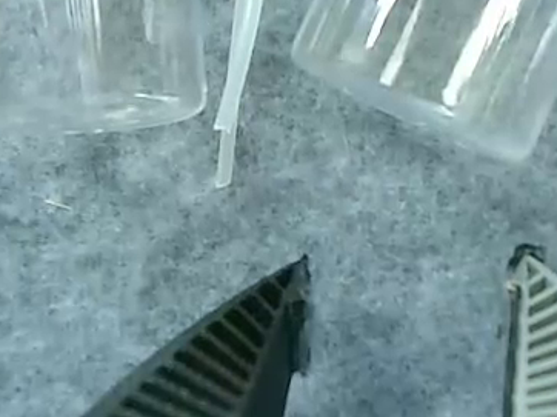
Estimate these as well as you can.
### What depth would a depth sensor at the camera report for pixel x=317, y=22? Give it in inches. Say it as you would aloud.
Five inches.

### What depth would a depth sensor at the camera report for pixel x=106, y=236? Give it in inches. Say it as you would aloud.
Six inches.

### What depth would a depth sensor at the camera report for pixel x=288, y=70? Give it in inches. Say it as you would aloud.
Five inches.

